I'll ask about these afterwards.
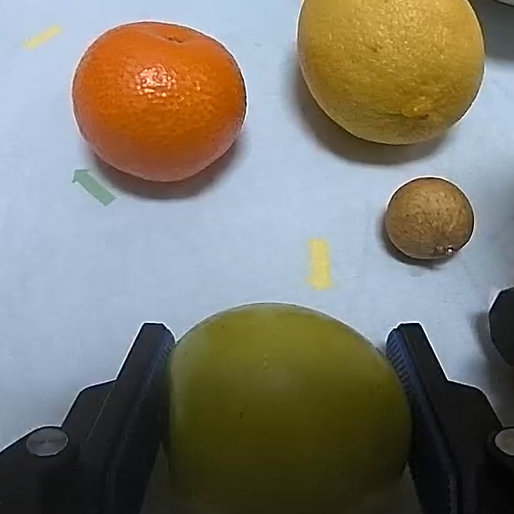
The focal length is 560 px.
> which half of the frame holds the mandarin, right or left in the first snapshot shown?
left
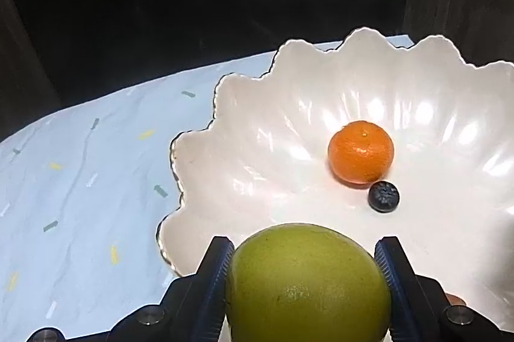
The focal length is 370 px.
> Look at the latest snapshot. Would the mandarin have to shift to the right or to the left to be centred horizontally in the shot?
left
